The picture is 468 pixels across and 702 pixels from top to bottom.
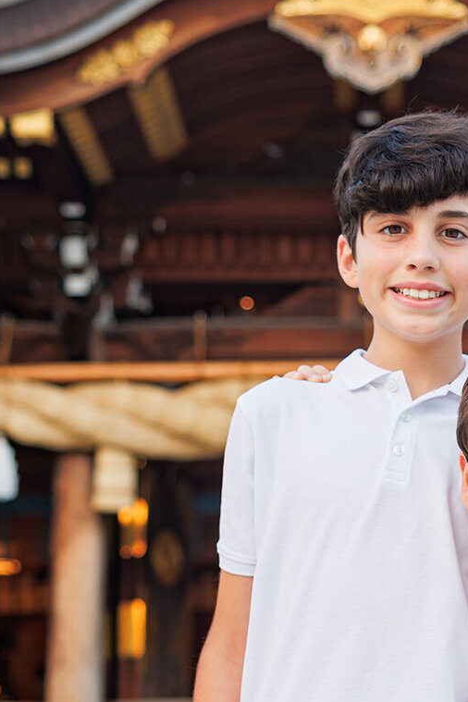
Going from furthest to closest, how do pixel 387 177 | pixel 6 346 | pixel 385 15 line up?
pixel 6 346 → pixel 385 15 → pixel 387 177

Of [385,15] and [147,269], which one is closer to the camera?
[385,15]

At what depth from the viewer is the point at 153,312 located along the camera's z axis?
9.21 m

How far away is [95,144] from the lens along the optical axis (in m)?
7.66

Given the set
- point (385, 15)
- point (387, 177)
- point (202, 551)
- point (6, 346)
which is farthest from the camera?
point (202, 551)

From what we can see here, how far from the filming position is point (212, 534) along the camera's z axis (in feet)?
35.6

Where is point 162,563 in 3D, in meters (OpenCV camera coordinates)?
(-0.63, 1.88, 10.17)

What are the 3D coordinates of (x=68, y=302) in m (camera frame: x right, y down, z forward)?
(-1.11, -0.32, 7.99)

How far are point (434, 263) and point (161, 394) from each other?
559 centimetres

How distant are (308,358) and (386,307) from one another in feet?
20.8

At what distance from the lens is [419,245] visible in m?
1.70

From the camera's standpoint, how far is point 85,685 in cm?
719

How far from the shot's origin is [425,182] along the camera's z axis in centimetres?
169

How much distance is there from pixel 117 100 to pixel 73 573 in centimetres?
298

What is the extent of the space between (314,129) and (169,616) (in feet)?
15.0

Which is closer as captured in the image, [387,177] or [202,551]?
[387,177]

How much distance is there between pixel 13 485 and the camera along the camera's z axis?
290 inches

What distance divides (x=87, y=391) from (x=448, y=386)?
5.71 m

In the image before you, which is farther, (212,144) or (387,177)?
(212,144)

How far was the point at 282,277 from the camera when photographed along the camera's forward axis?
27.3 ft

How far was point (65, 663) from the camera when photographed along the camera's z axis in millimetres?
7211

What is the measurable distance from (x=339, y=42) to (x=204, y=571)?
599cm

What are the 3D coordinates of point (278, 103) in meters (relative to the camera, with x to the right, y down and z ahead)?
(0.31, -1.68, 7.96)
